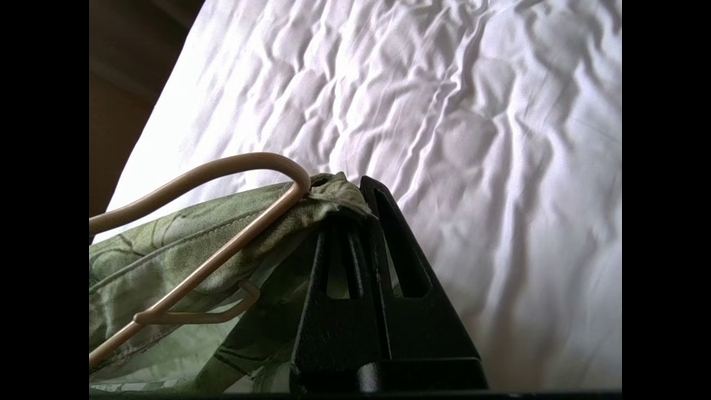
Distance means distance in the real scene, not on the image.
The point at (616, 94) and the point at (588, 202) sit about 10.4 cm from each other.
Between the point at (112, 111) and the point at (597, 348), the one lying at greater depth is the point at (112, 111).
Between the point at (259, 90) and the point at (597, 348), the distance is 52.8 cm.
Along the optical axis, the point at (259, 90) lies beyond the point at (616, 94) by 21.9 cm.
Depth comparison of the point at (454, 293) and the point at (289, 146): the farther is the point at (289, 146).
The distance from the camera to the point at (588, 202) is 33.3 cm.
